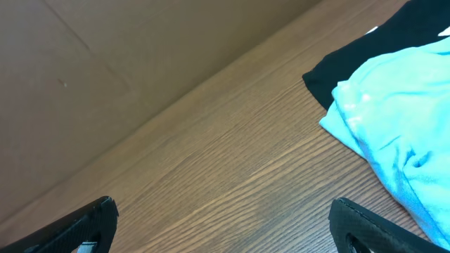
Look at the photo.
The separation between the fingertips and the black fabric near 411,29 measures 41.8 cm.
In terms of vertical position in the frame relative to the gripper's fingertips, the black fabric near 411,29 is further up.
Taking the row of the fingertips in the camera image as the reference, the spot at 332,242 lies below it.
